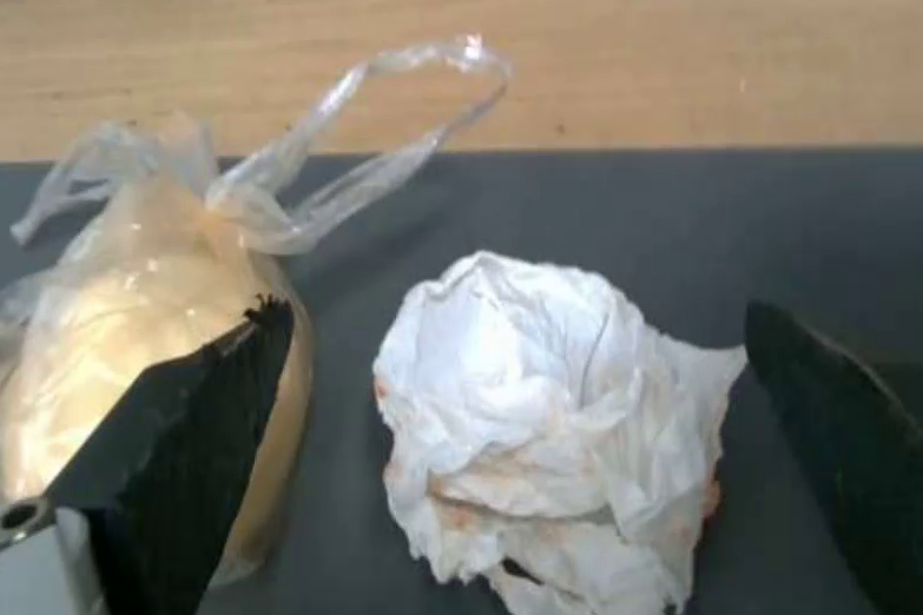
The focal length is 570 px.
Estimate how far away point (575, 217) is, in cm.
19.9
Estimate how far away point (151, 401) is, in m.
0.087
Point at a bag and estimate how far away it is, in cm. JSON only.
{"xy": [169, 265], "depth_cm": 14.4}
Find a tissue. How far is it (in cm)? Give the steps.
Position in the image: (553, 424)
Edges: (375, 389), (700, 528)
Size in pixels = √((700 − 375)² + (528 − 389)²) = 353 px
Actual size ≈ 8.0 cm
Depth = focal length × actual size ÷ size in pixels = 570 × 8.0 ÷ 353 = 12.9 cm
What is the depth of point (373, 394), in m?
0.170
